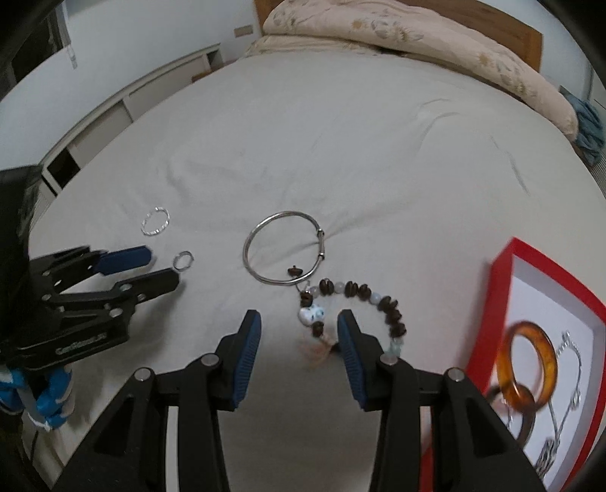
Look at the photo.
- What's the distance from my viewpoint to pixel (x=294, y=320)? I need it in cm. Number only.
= 15.5
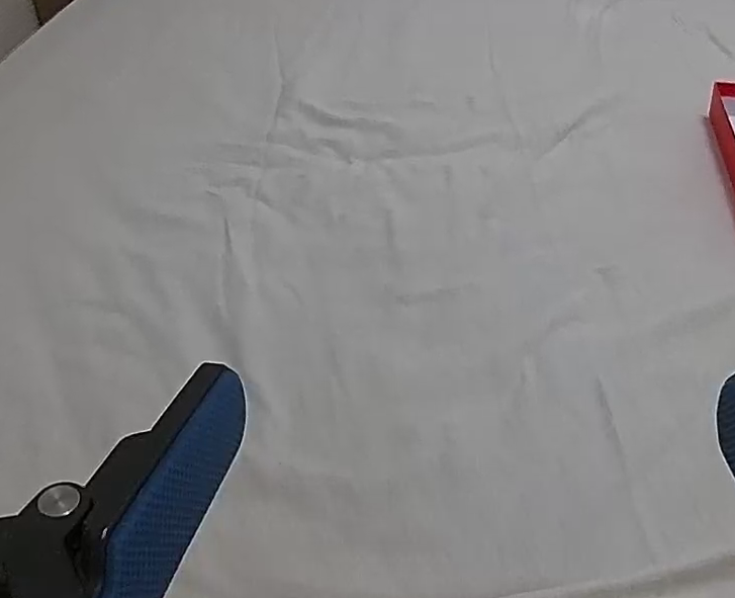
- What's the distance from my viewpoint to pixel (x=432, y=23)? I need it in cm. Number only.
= 74.6
